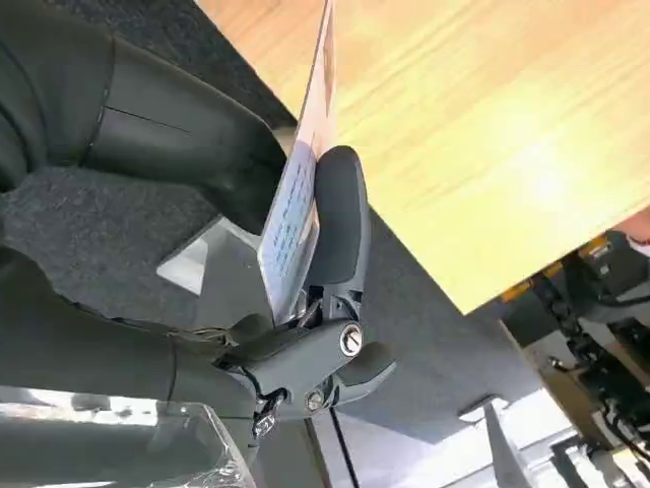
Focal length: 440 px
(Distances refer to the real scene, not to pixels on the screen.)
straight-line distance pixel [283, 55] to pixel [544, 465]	5.57 m.
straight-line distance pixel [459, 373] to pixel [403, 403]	0.40 m.
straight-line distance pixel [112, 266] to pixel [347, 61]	1.20 m.
